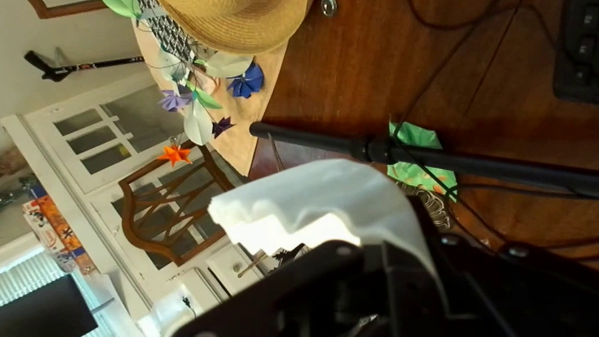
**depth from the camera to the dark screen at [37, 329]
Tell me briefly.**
Maybe 1620 millimeters.

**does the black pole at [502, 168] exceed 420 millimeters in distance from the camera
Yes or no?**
No.

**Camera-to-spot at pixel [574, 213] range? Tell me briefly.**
About 349 millimeters.

